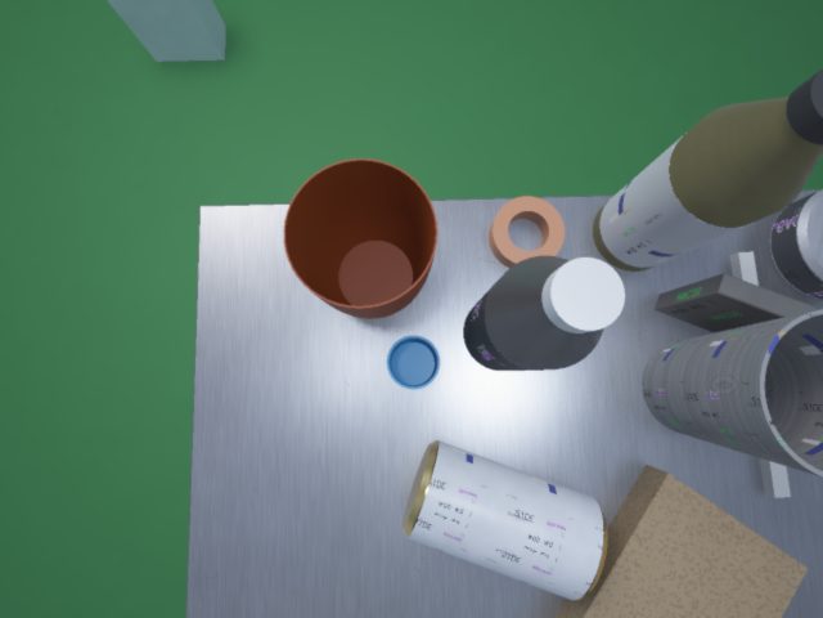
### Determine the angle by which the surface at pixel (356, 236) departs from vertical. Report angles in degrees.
14 deg

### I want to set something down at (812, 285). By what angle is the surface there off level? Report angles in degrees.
90 deg

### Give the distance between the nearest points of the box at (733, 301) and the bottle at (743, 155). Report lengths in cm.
2.2 cm

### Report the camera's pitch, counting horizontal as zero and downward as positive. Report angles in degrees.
82 deg

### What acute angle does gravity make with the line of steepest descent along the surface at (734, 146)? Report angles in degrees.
27 deg

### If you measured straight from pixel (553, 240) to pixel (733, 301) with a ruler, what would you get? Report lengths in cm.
12.4 cm

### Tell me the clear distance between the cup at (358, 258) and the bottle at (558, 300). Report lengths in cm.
3.6 cm

